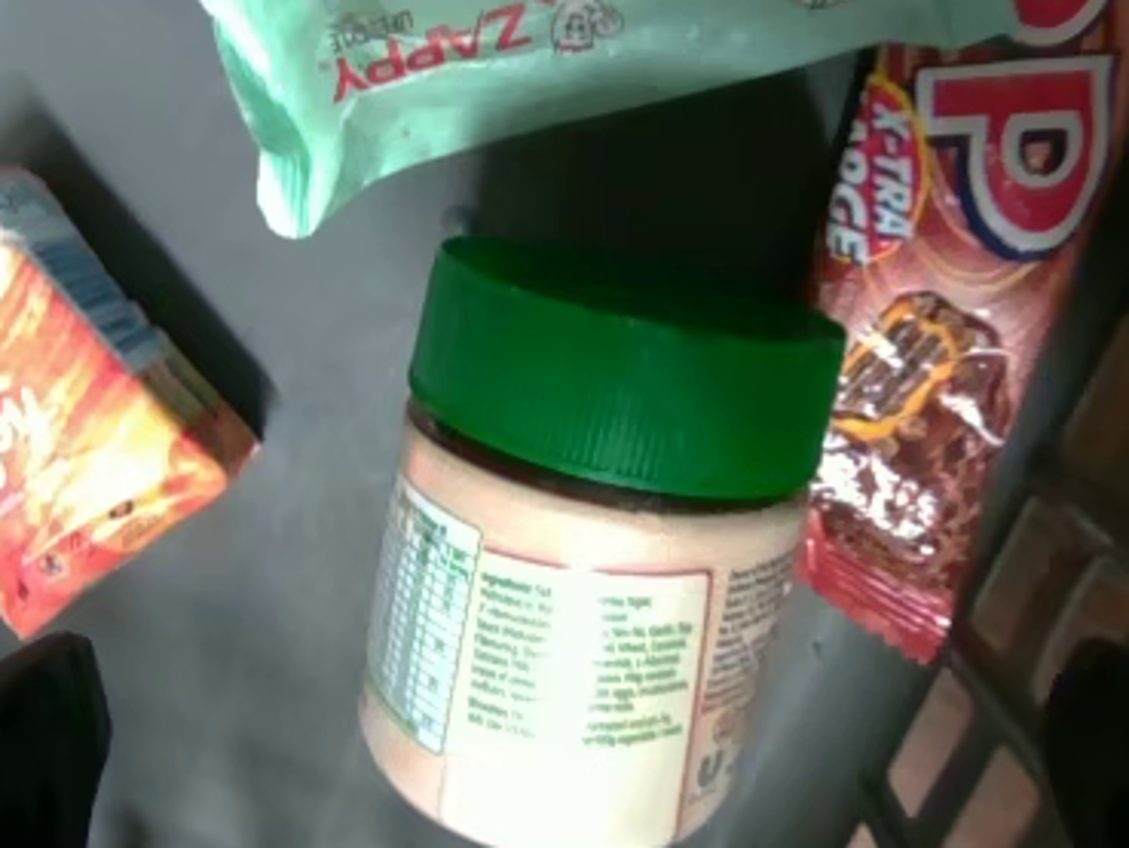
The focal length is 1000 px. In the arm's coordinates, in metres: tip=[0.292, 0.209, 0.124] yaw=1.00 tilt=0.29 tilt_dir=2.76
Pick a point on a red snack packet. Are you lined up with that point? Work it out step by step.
Red snack packet: pixel (992, 123)
Going straight down, the gripper lands at: (575, 550)
Error right in the image ≈ 0.066 m
Error up in the image ≈ 0.058 m
Image right, in the arm's axes = (cos(yaw), sin(yaw)) = (cos(1.00), sin(1.00)) = (0.540, 0.841)
Image up, in the arm's axes = (-sin(yaw), cos(yaw)) = (-0.841, 0.540)
Move = error right × image right + error up × image up = 0.066 × (0.540, 0.841) + 0.058 × (-0.841, 0.540) = (-0.013, 0.087) m
Goal = tip + move = (0.292, 0.209) + (-0.013, 0.087) = (0.279, 0.296) m
Length of the move = √((-0.013)² + 0.087²) = 0.088 m
Lined up (within 0.02 m)? 0.088 ≥ 0.02, so no
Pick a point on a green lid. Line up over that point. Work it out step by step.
Green lid: pixel (644, 384)
Going straight down, the gripper lands at: (575, 550)
Error right in the image ≈ 0.009 m
Error up in the image ≈ 0.023 m
Image right, in the arm's axes = (cos(yaw), sin(yaw)) = (cos(1.00), sin(1.00)) = (0.540, 0.841)
Image up, in the arm's axes = (-sin(yaw), cos(yaw)) = (-0.841, 0.540)
Move = error right × image right + error up × image up = 0.009 × (0.540, 0.841) + 0.023 × (-0.841, 0.540) = (-0.014, 0.020) m
Goal = tip + move = (0.292, 0.209) + (-0.014, 0.020) = (0.278, 0.229) m
Length of the move = √((-0.014)² + 0.020²) = 0.024 m
Lined up already (within 0.02 m)? 0.024 ≥ 0.02, so no
